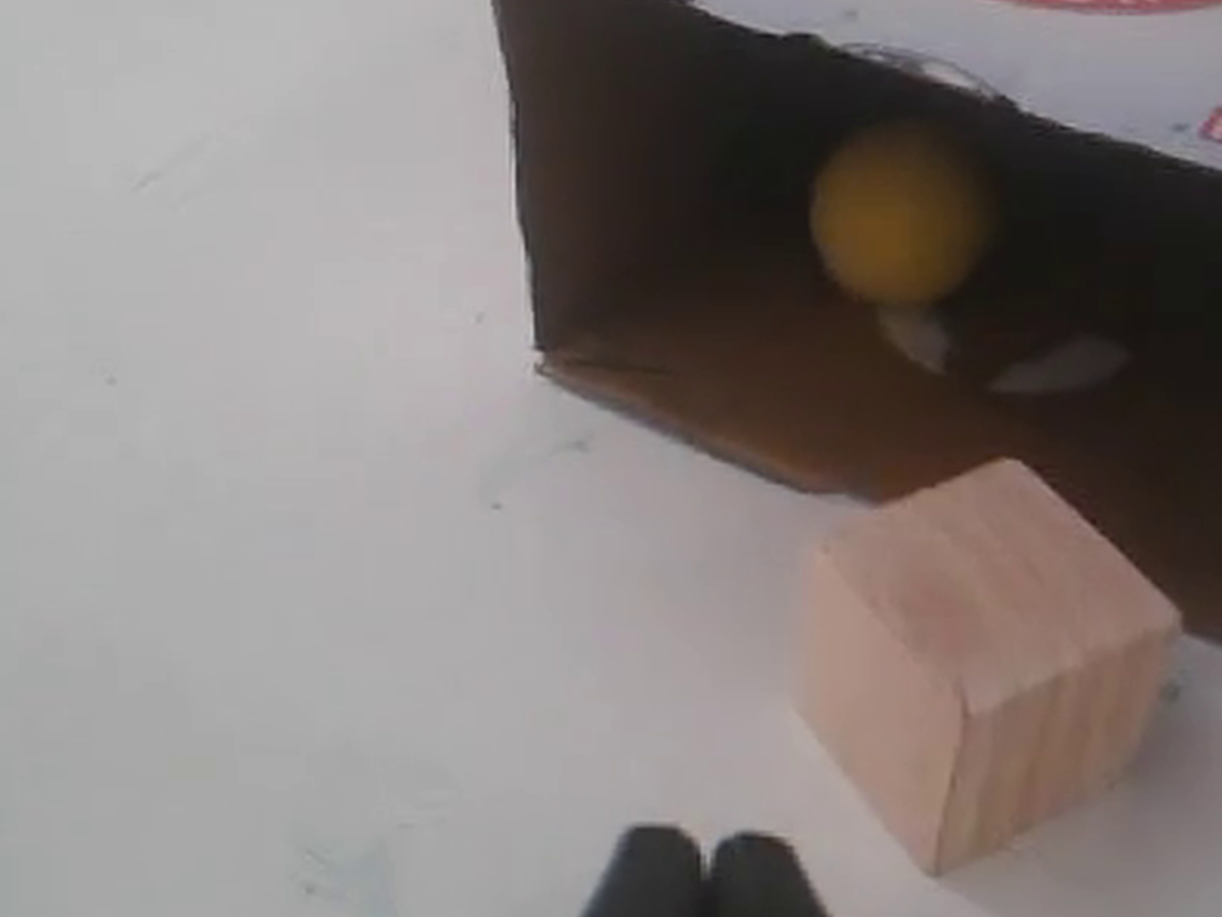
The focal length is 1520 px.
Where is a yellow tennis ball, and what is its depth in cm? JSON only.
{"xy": [899, 199], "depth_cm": 45.1}
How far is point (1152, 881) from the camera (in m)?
0.353
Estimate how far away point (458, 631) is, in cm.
40.6
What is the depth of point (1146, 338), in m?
0.496
